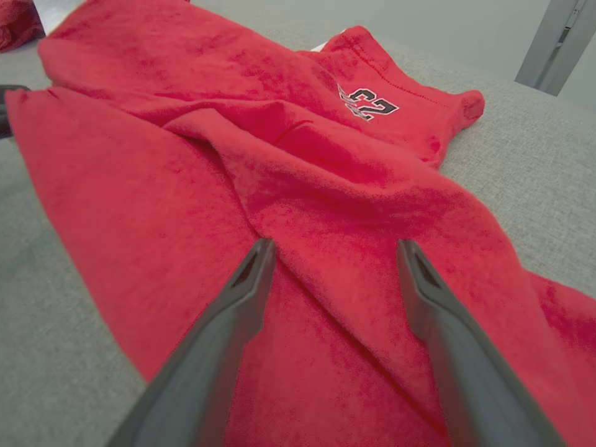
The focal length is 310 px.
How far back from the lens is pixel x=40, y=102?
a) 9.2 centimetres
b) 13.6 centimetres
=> b) 13.6 centimetres
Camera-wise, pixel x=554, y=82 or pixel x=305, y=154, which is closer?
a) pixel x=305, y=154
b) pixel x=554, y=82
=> a) pixel x=305, y=154
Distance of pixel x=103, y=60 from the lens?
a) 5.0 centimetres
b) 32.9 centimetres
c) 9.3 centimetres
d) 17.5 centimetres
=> d) 17.5 centimetres
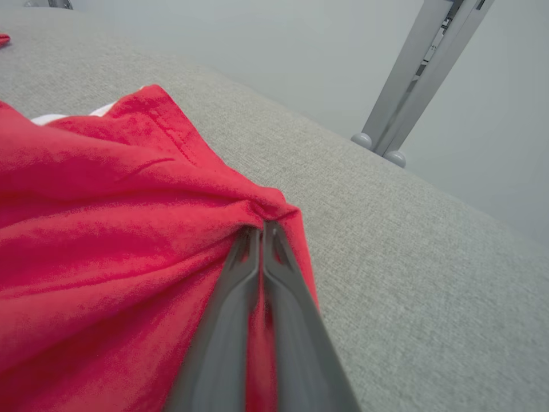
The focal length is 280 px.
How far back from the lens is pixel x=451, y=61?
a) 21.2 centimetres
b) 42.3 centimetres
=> b) 42.3 centimetres
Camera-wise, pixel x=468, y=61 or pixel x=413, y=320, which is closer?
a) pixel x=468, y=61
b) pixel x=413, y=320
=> b) pixel x=413, y=320
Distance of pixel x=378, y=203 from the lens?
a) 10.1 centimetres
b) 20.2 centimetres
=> b) 20.2 centimetres
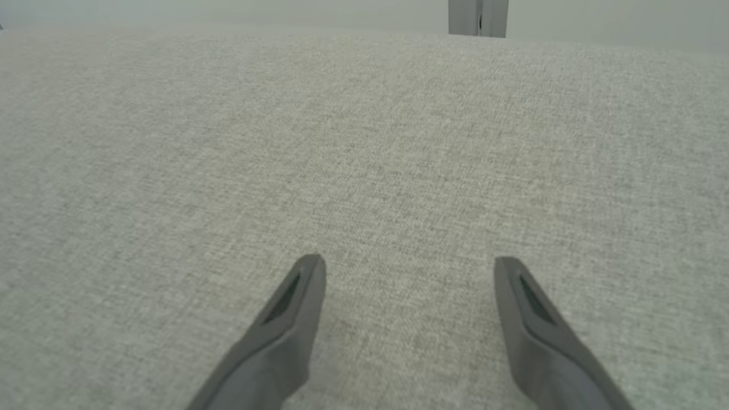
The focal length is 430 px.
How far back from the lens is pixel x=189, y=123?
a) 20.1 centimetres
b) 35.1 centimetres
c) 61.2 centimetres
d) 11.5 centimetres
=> a) 20.1 centimetres
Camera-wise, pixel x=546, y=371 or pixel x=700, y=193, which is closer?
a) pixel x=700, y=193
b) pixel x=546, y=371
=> b) pixel x=546, y=371
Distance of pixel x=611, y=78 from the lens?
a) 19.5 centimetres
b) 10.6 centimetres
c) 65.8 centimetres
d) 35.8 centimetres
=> a) 19.5 centimetres
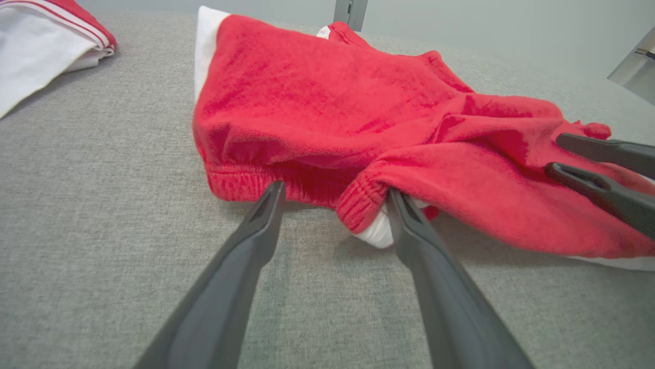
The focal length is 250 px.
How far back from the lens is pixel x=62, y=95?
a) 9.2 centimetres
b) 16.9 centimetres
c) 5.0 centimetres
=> b) 16.9 centimetres
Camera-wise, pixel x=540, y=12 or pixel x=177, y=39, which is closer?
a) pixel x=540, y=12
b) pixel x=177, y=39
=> b) pixel x=177, y=39
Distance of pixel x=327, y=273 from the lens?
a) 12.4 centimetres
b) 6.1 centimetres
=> a) 12.4 centimetres
